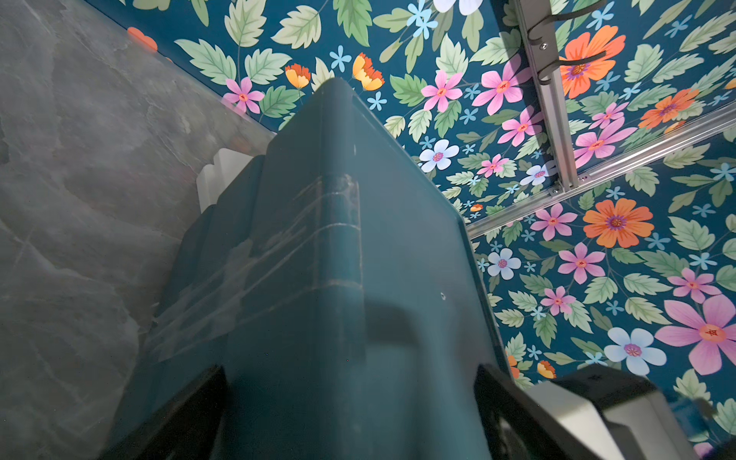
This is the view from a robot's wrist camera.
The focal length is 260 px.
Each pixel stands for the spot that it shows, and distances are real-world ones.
The distance from the spot at pixel (474, 245) to the spot at pixel (454, 27) is 0.614 meters.
The distance from the spot at pixel (153, 51) to the spot at pixel (222, 82) is 0.087 meters.
The distance from the spot at pixel (114, 420) to the spot at pixel (97, 303) is 0.083 meters.
In this image, the depth of the spot at pixel (474, 245) is roughly 0.838 meters.
From the lens, the spot at pixel (454, 27) is about 0.376 meters away.
In the depth comparison of the spot at pixel (116, 284) and the spot at pixel (222, 82), the closer one is the spot at pixel (116, 284).
The spot at pixel (114, 420) is at a depth of 0.185 meters.
